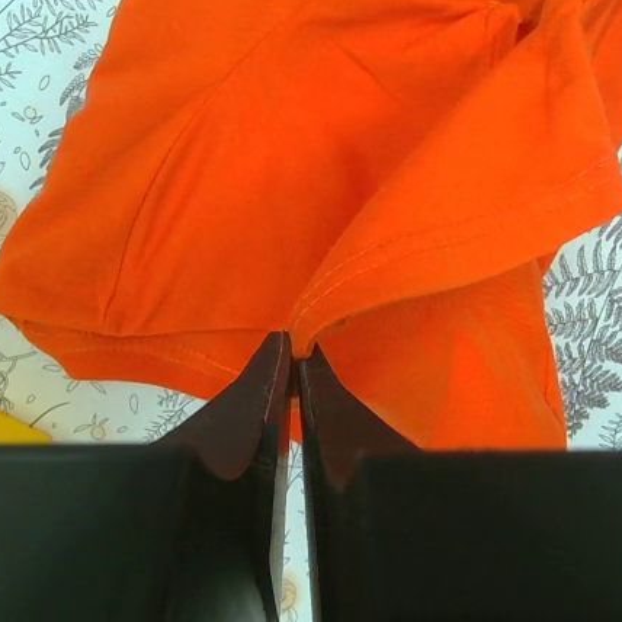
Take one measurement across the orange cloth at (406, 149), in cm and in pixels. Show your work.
True size: about 22.1 cm
Opposite edges: (106, 47), (608, 219)
Size in pixels = sqrt((608 - 106)^2 + (219 - 47)^2) = 531 px
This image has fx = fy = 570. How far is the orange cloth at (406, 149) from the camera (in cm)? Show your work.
Distance = focal length * true size / size in pixels = 570 * 22.1 / 531 = 23.7 cm
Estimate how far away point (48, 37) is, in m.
0.27
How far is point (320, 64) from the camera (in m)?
0.25
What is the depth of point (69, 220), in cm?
27.1
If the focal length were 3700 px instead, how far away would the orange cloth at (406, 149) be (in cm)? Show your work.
Distance = focal length * true size / size in pixels = 3700 * 22.1 / 531 = 154.0 cm
